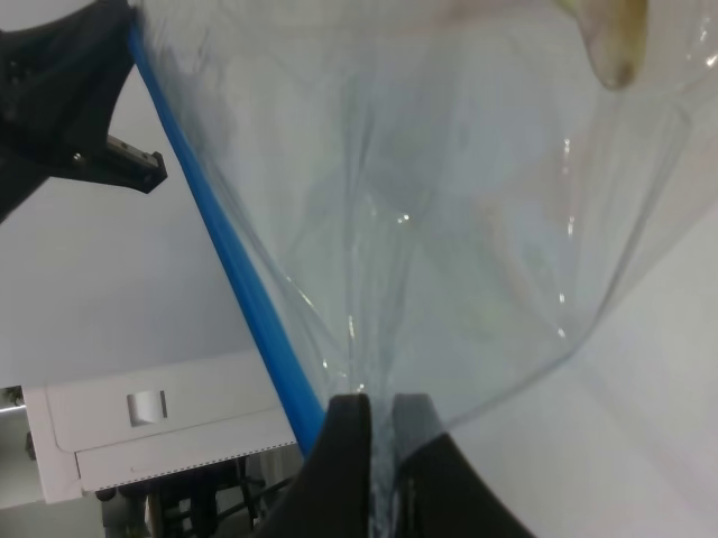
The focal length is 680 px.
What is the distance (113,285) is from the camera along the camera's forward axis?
0.832 metres

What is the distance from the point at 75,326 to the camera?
2.854 feet

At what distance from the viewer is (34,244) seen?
30.04 inches

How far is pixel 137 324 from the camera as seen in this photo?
893mm

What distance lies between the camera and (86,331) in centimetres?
88.0
